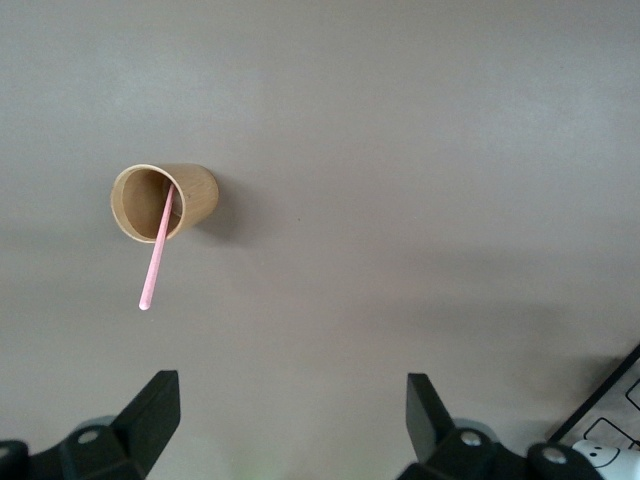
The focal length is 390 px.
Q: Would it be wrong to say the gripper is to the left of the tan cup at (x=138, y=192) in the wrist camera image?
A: Yes.
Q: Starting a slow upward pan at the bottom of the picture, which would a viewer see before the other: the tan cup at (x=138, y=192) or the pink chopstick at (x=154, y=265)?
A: The pink chopstick.
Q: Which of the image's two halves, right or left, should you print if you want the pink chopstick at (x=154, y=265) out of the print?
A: Right.
